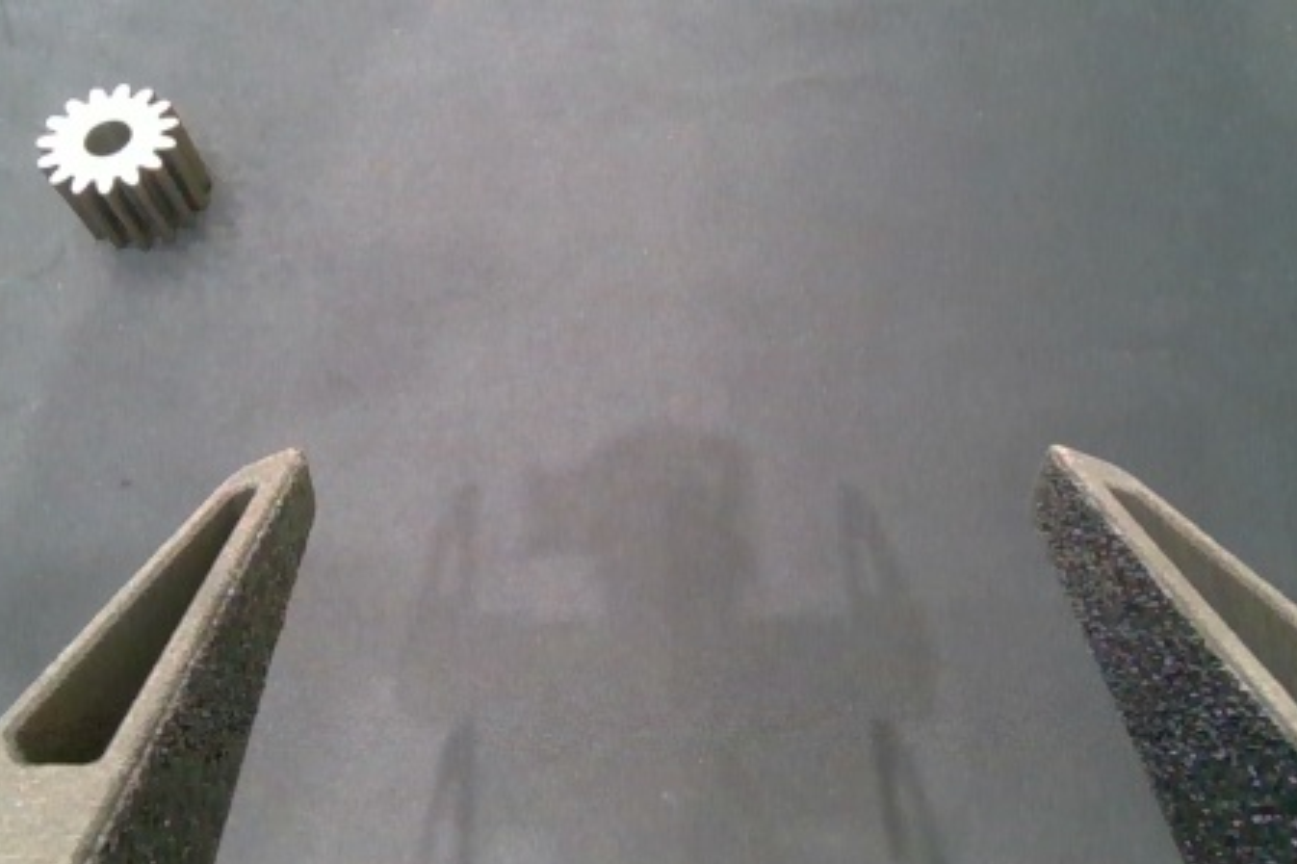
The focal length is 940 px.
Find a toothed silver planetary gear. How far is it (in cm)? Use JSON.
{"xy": [128, 174], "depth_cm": 27.2}
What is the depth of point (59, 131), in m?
0.281
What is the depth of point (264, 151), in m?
0.307
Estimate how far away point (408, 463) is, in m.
0.261
